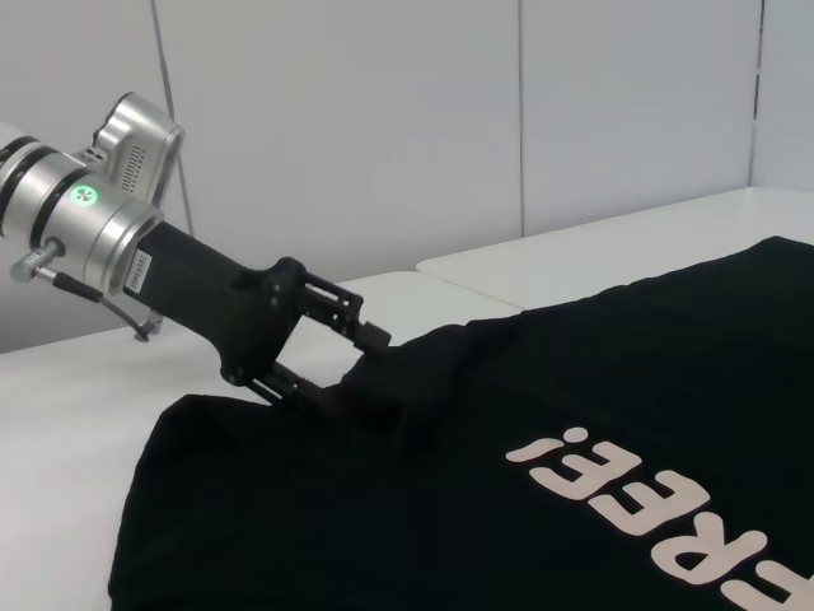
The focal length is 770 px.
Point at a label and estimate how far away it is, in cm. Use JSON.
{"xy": [143, 260], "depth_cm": 44.3}
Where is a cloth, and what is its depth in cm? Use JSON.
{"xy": [603, 451], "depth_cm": 42.1}
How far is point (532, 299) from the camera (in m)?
0.70
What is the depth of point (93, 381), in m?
0.58
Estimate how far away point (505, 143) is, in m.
0.92
